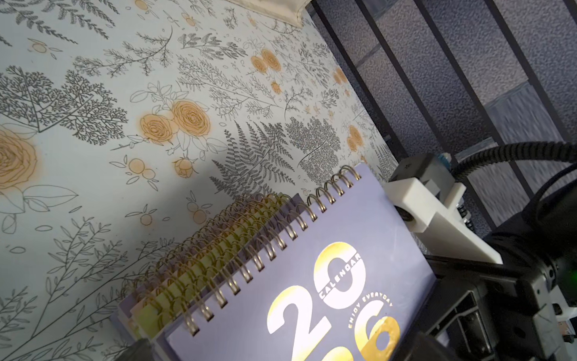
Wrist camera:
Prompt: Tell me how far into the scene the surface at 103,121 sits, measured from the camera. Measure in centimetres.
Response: Approximately 20.6 cm

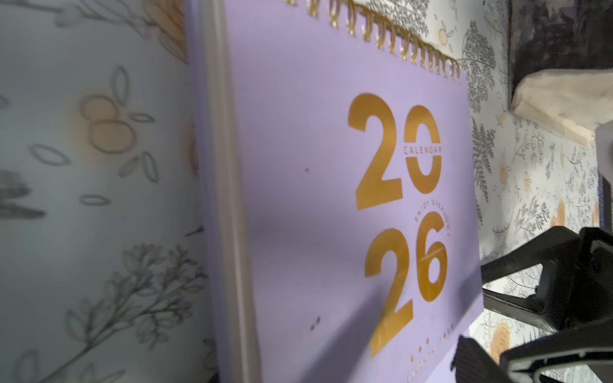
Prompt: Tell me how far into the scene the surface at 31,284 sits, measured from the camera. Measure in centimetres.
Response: Approximately 7.5 cm

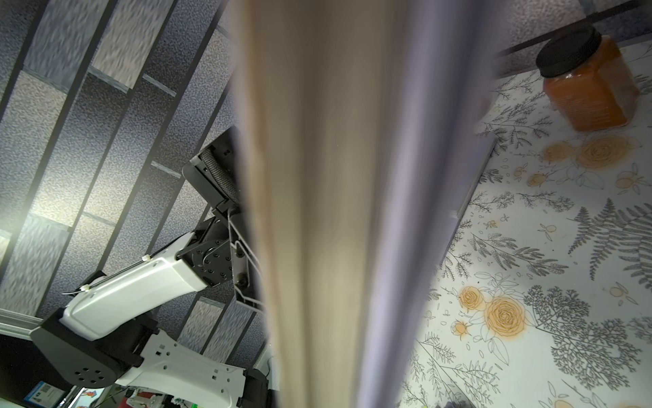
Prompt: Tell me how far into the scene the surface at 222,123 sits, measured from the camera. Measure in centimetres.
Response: Approximately 59.1 cm

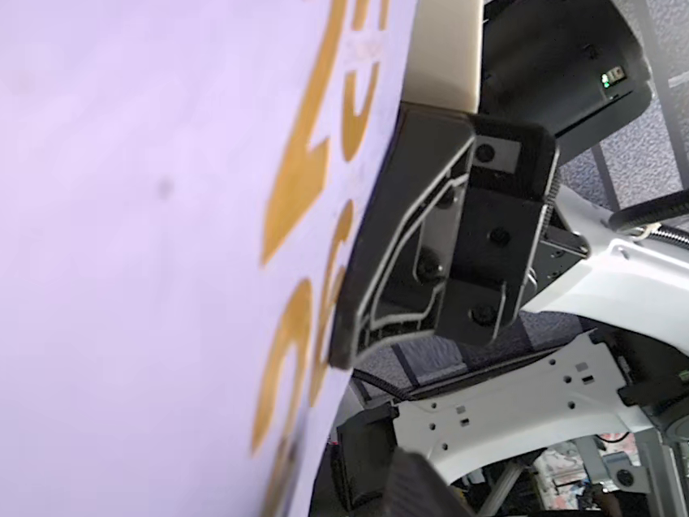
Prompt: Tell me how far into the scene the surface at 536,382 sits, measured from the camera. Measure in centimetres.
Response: Approximately 53.9 cm

